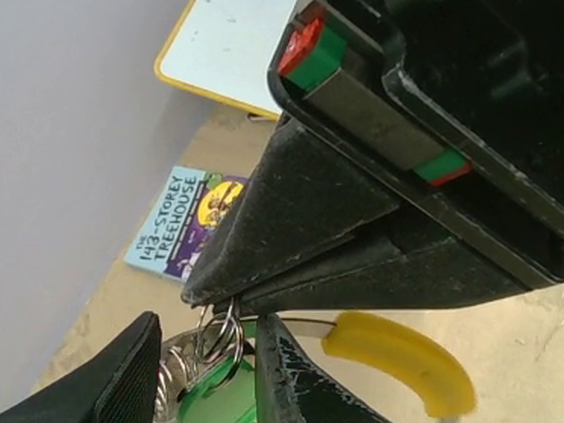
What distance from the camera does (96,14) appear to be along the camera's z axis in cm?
63.9

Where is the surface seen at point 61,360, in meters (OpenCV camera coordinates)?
(-0.244, 0.164, 0.630)

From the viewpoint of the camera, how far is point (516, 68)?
0.264 ft

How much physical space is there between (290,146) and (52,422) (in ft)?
0.173

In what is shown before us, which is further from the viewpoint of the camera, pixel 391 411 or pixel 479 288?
pixel 391 411

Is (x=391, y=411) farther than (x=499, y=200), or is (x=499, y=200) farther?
(x=391, y=411)

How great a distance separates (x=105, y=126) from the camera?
0.667 metres

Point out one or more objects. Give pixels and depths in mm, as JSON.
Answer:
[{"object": "book", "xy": [196, 220], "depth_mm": 640}, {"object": "green tag", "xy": [222, 408], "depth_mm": 151}]

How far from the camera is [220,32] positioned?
2.165 feet

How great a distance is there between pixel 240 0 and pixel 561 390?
1.701 feet

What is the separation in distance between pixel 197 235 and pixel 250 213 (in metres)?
0.522

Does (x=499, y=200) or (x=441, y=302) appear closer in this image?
(x=499, y=200)

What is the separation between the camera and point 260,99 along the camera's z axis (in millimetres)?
626

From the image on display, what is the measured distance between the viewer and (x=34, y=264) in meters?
0.616

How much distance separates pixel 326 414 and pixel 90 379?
39mm

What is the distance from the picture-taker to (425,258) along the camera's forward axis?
0.102 metres

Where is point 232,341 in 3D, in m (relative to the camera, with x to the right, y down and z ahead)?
(-0.013, 0.033, 0.147)

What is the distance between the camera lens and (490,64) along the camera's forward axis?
3.19 inches
